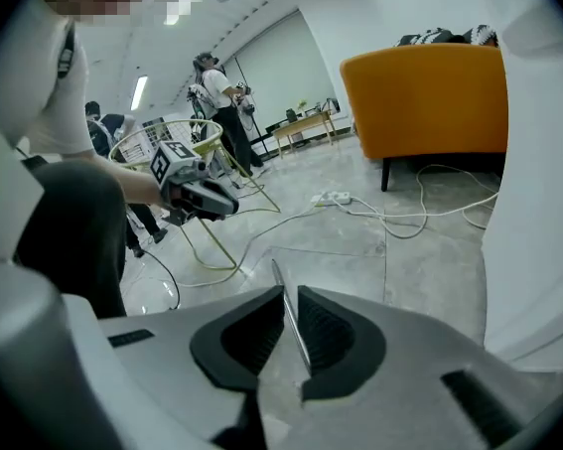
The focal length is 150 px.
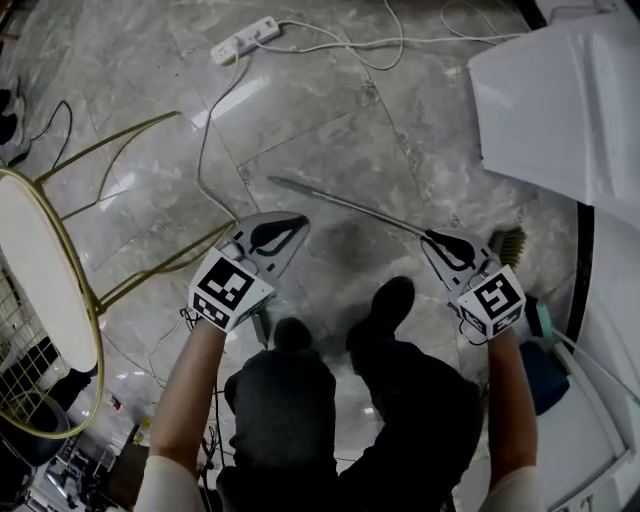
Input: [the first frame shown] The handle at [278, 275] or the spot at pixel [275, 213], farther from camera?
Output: spot at pixel [275, 213]
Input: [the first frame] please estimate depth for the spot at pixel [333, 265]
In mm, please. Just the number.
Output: 403
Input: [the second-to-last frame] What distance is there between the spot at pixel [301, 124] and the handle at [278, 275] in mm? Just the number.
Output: 2146
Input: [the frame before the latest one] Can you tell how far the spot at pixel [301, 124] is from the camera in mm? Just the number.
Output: 1877
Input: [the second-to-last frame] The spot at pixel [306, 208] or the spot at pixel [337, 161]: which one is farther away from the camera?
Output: spot at pixel [337, 161]
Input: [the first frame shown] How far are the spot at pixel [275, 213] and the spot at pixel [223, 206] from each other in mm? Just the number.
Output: 555
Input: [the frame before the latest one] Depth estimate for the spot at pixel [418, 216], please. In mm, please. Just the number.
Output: 389
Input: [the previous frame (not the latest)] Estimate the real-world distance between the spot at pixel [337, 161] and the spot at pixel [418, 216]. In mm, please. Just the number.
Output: 919
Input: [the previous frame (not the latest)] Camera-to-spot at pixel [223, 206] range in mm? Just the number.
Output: 251
